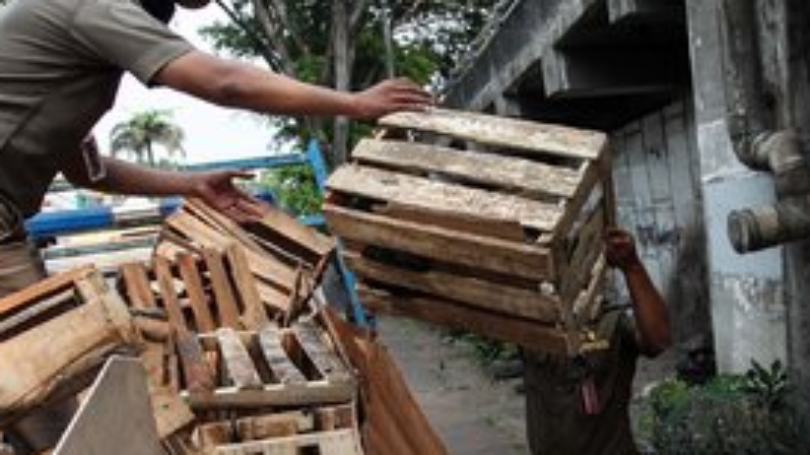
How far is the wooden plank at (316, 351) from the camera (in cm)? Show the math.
Edges: (300, 321), (338, 382)
Physical span ≈ 28.9 cm
Span in pixels = sqrt((338 - 300)^2 + (382 - 321)^2) = 72 px
Focal length ≈ 980 px
Distance from the camera = focal length * physical span / span in pixels = 980 * 28.9 / 72 = 393.4 cm
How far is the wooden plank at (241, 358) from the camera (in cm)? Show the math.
Edges: (221, 327), (250, 388)
Physical span ≈ 25.2 cm
Span in pixels = sqrt((250 - 221)^2 + (388 - 327)^2) = 68 px
Distance from the camera = focal length * physical span / span in pixels = 980 * 25.2 / 68 = 363.2 cm
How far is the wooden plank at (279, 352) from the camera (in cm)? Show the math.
Edges: (263, 327), (294, 385)
Physical span ≈ 24.9 cm
Span in pixels = sqrt((294 - 263)^2 + (385 - 327)^2) = 66 px
Distance from the camera = focal length * physical span / span in pixels = 980 * 24.9 / 66 = 369.7 cm
